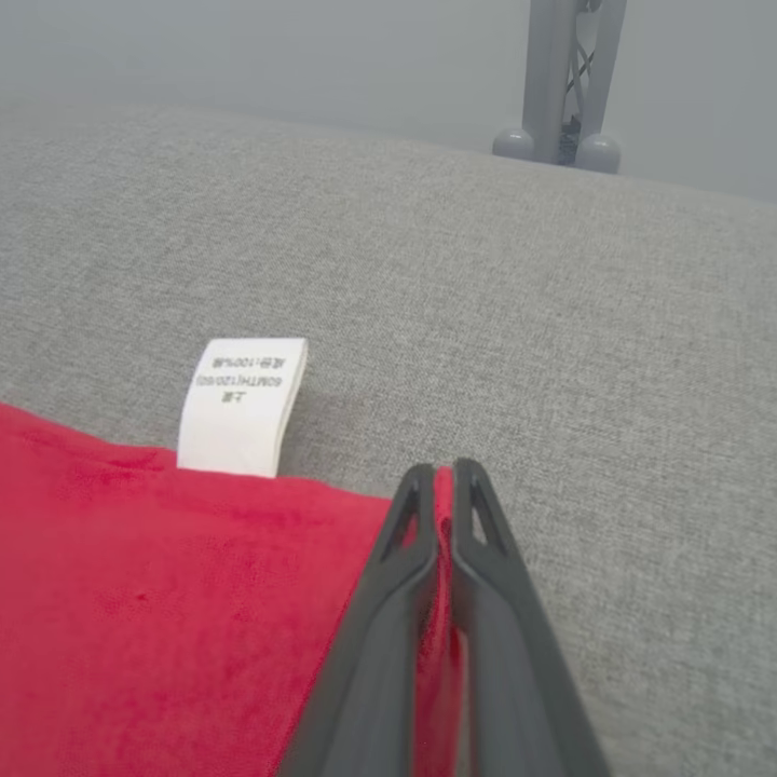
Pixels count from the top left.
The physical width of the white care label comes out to 1.0 in.
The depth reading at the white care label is 4.5 in.
